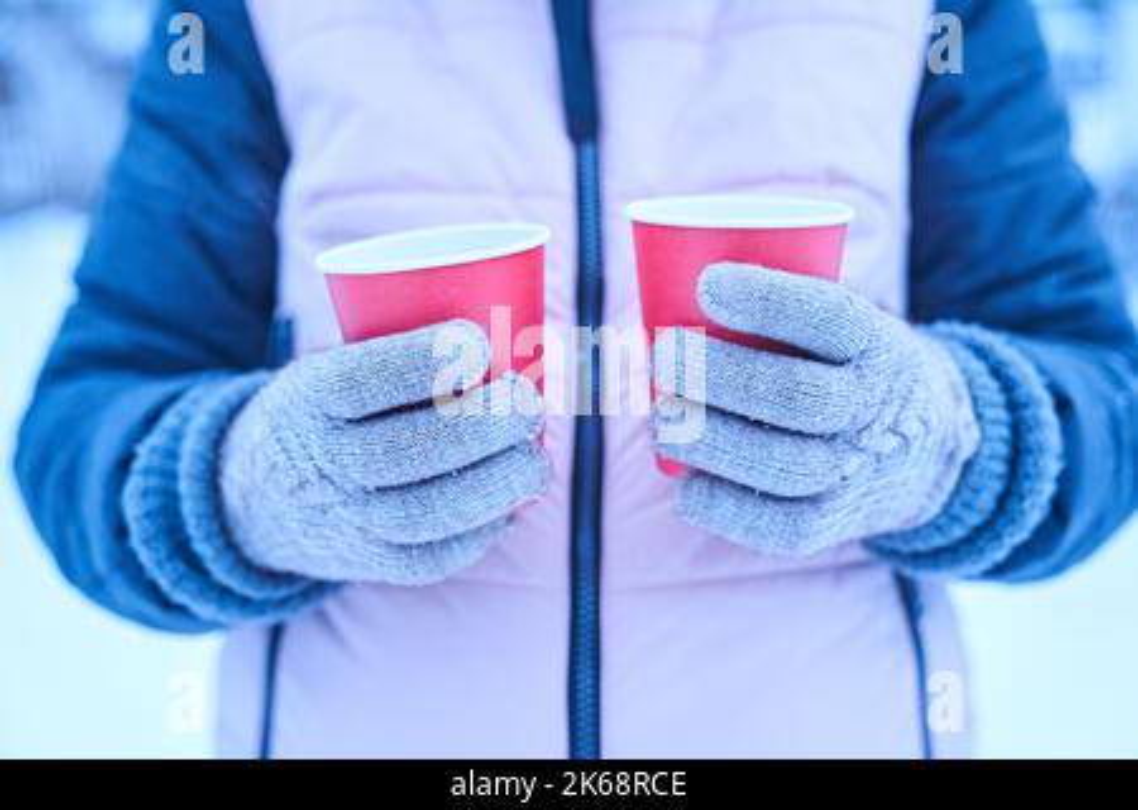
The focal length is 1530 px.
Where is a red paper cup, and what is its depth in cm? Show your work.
Position in the image: (727, 239)
Edges: (641, 284), (850, 208)
Span in pixels = sqrt((850 - 641)^2 + (284 - 208)^2) = 222 px
Actual span: about 7.4 cm
Distance from the camera = focal length * actual span / span in pixels = 1530 * 7.4 / 222 = 51.0 cm
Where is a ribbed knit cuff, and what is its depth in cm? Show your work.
Position in the image: (995, 467)
Edges: (957, 575), (1020, 353)
Span in pixels = sqrt((1020 - 957)^2 + (575 - 353)^2) = 231 px
Actual span: about 8.8 cm
Distance from the camera = focal length * actual span / span in pixels = 1530 * 8.8 / 231 = 58.3 cm
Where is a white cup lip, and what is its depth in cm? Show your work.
Position in the image: (431, 249)
Edges: (317, 264), (550, 234)
Span in pixels = sqrt((550 - 317)^2 + (264 - 234)^2) = 235 px
Actual span: about 8.2 cm
Distance from the camera = focal length * actual span / span in pixels = 1530 * 8.2 / 235 = 53.4 cm
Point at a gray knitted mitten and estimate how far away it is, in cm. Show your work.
Position in the image: (383, 459)
Edges: (223, 502), (539, 416)
Span in pixels = sqrt((539 - 223)^2 + (502 - 416)^2) = 327 px
Actual span: about 11.1 cm
Distance from the camera = focal length * actual span / span in pixels = 1530 * 11.1 / 327 = 51.9 cm
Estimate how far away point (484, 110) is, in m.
0.631
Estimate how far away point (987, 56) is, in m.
0.647
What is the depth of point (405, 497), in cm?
52.0
